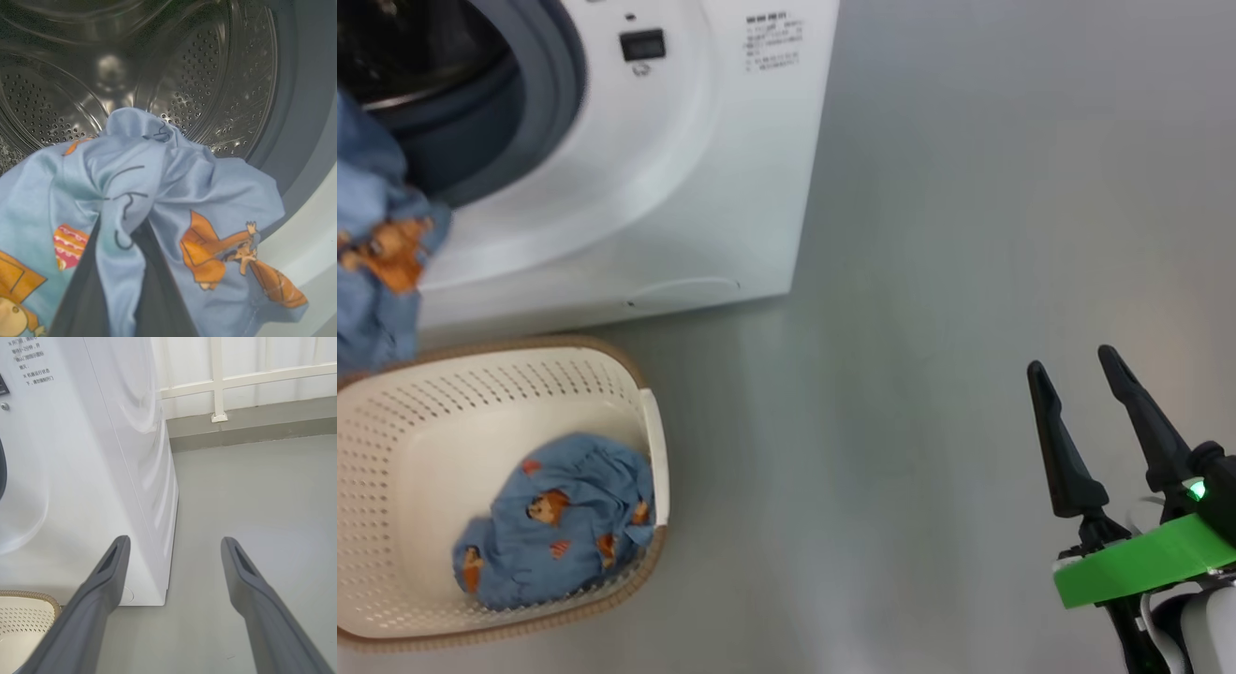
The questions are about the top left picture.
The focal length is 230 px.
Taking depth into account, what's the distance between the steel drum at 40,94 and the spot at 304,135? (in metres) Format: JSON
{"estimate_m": 0.408}
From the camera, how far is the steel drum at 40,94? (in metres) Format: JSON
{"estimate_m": 0.393}
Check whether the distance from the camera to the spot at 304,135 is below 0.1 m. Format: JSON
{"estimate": false}
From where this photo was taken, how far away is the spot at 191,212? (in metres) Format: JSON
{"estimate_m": 0.100}
